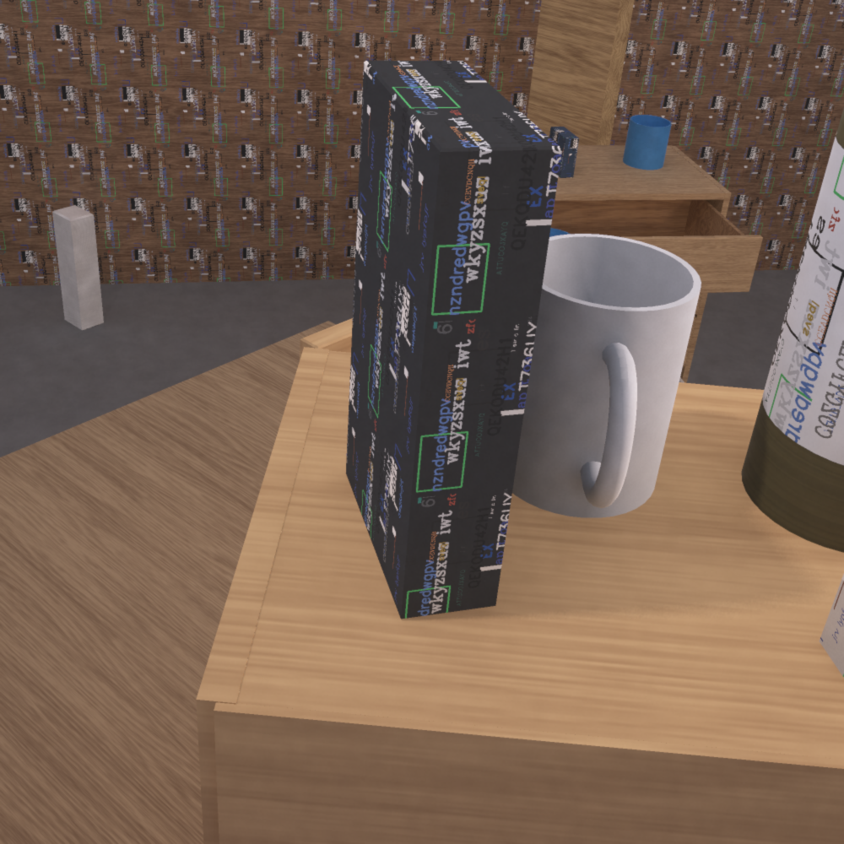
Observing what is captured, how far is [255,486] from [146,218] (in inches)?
82.91

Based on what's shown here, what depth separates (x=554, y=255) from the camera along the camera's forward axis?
46.2 centimetres

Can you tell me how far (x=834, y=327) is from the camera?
16.31 inches

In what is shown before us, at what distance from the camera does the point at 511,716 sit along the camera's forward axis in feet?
1.184

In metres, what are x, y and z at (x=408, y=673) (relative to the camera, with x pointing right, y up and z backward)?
(-0.004, -0.086, -0.374)

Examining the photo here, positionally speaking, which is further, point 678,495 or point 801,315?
point 678,495

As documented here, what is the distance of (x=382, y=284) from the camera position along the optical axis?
0.378 m

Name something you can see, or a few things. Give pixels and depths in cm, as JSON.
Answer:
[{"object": "mug", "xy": [585, 367], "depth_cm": 42.0}]

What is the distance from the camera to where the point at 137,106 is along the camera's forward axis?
2.949 metres

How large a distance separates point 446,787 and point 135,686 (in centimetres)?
64.9

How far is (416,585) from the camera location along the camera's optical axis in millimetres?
389

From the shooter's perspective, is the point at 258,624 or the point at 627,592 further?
the point at 627,592

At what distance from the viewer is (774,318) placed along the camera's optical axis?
3.339 metres

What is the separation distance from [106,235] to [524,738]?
9.821 ft

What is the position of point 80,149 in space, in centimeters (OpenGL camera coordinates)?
(-93.3, 74.4, -298.0)

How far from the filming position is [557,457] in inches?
17.48

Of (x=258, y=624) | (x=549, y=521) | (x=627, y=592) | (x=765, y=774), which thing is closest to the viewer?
(x=765, y=774)

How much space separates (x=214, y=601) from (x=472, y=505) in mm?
725
